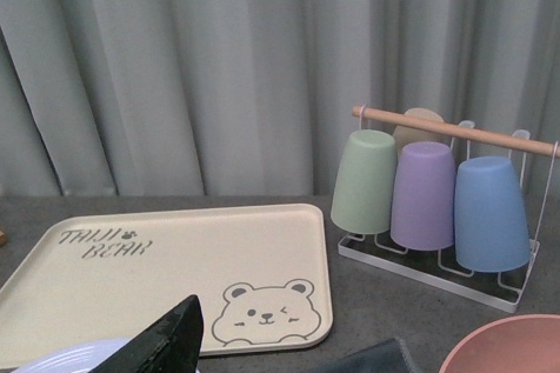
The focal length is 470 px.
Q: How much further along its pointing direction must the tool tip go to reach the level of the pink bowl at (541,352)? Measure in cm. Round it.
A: 19cm
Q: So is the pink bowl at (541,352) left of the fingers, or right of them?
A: right
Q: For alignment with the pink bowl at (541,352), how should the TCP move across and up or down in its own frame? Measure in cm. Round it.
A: right 15cm, down 23cm
